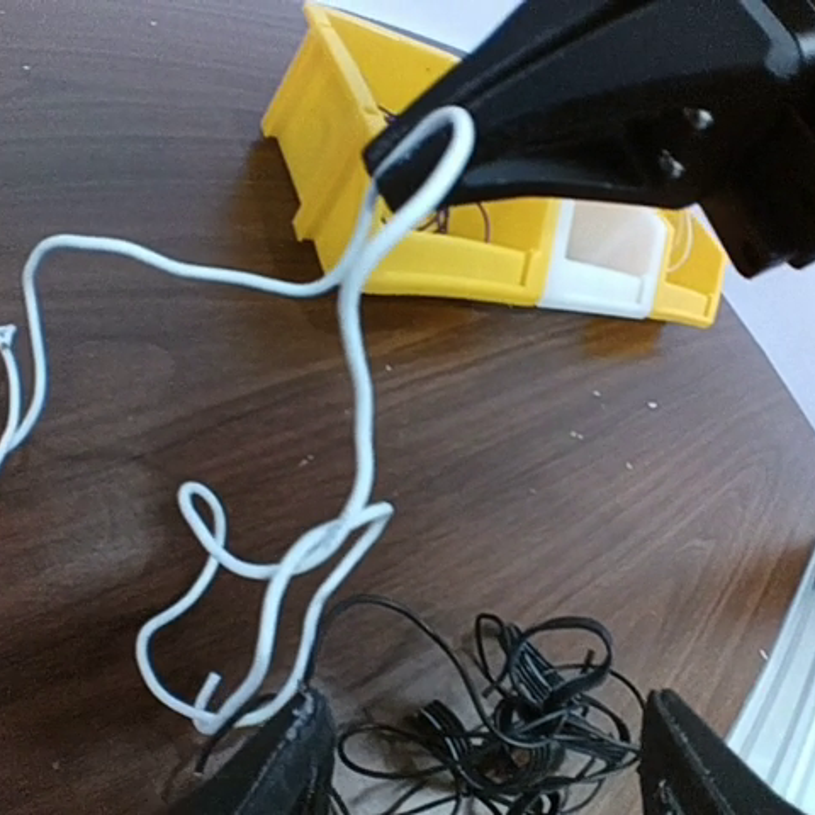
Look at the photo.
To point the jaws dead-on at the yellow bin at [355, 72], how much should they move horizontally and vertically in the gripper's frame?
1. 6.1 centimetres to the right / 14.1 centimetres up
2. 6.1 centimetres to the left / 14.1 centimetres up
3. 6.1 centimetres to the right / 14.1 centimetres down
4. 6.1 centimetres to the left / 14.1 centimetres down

2. 6.1 centimetres to the left / 14.1 centimetres up

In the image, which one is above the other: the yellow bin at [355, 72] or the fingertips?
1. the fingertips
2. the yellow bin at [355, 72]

2. the yellow bin at [355, 72]

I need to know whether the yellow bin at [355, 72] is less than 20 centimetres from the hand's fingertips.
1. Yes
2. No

2. No

